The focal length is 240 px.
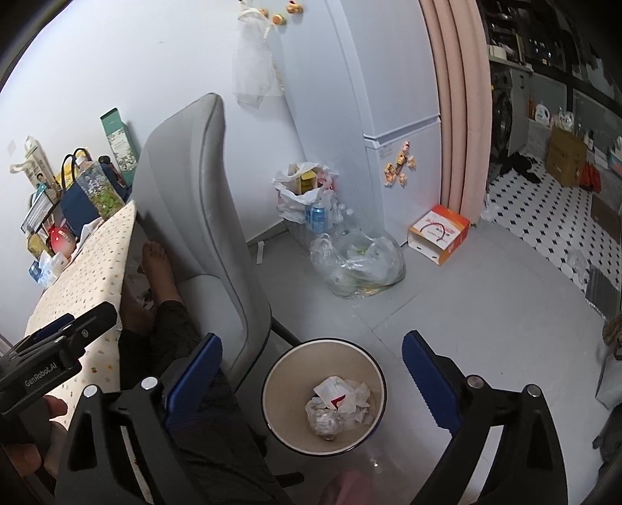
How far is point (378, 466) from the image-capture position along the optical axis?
1.775ft

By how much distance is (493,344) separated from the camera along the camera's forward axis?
0.68 m

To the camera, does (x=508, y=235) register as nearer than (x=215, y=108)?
No

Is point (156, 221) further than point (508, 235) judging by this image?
No

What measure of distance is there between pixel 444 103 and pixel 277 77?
737mm

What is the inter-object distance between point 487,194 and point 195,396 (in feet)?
5.11

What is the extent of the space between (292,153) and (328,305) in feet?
2.61

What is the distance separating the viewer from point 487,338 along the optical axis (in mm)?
706

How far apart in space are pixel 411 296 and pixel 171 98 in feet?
4.39

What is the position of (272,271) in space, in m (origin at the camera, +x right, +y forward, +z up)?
(-0.197, 1.234, -0.027)

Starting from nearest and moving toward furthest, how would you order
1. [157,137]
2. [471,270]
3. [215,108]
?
[215,108] → [157,137] → [471,270]

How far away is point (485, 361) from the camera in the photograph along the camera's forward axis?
65.4 cm

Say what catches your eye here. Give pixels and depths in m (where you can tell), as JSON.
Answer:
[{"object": "glossy clear plastic bag", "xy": [358, 264]}, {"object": "bin", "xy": [280, 389], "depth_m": 0.483}, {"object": "grey chair", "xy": [198, 218], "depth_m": 0.337}]

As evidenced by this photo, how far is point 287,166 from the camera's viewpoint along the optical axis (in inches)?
46.35

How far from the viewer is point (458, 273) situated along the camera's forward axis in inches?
36.64

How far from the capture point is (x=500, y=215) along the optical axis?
3.490 feet

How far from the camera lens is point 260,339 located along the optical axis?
0.53 meters

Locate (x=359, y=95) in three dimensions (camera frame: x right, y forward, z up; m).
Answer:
(0.151, 0.591, 0.531)
